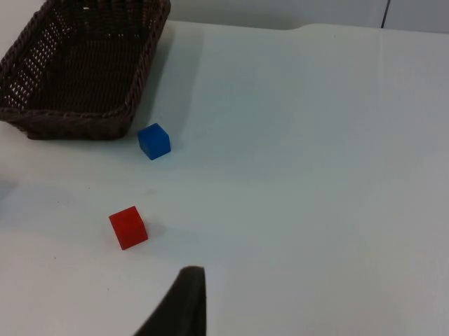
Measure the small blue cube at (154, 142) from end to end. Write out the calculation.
Real size ~ 3.9 cm
Edge pixels: (147, 127), (161, 156)
Size in pixels = sqrt((161 - 147)**2 + (156 - 127)**2) = 32 px
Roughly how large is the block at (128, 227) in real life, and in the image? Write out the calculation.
Real size ~ 3.7 cm
Edge pixels: (122, 211), (135, 243)
Size in pixels = sqrt((135 - 122)**2 + (243 - 211)**2) = 35 px
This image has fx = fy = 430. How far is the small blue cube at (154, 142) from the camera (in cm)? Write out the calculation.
Distance = focal length * real size / size in pixels = 430 * 3.9 / 32 = 52.4 cm
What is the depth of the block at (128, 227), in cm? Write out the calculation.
Distance = focal length * real size / size in pixels = 430 * 3.7 / 35 = 45.5 cm
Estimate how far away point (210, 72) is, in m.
0.65
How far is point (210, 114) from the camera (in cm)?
58.8
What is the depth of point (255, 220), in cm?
47.1
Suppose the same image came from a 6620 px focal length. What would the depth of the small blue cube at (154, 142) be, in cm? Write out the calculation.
Distance = focal length * real size / size in pixels = 6620 * 3.9 / 32 = 806.8 cm
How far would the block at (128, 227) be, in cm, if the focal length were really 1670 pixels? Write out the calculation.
Distance = focal length * real size / size in pixels = 1670 * 3.7 / 35 = 176.5 cm
